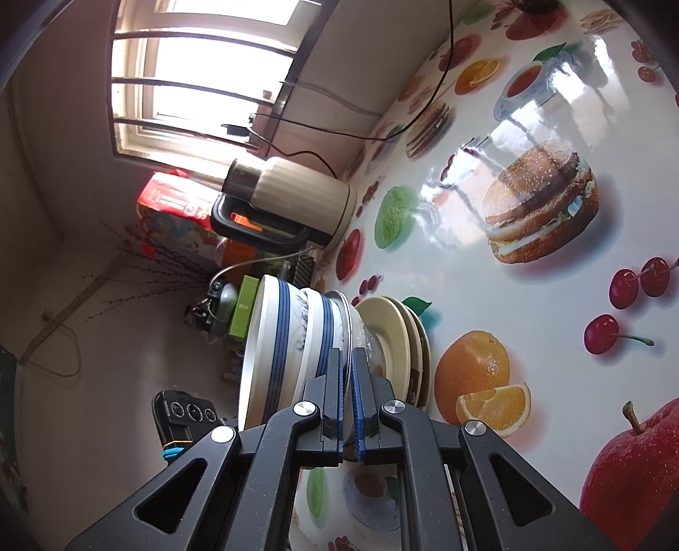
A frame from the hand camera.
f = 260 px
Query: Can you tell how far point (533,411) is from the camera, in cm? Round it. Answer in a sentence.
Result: Point (533,411) lies at roughly 10 cm from the camera.
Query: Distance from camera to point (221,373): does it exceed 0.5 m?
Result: Yes.
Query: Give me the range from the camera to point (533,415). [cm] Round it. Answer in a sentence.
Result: In camera coordinates, point (533,415) has a depth of 10 cm.
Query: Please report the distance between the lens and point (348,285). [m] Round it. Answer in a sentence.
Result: From the viewpoint of this photo, point (348,285) is 0.38 m away.
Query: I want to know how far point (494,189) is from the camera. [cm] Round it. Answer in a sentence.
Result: Seen from the camera, point (494,189) lies at a depth of 17 cm.
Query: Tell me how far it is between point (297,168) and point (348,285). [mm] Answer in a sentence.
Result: Point (348,285) lies at a distance from point (297,168) of about 238 mm.
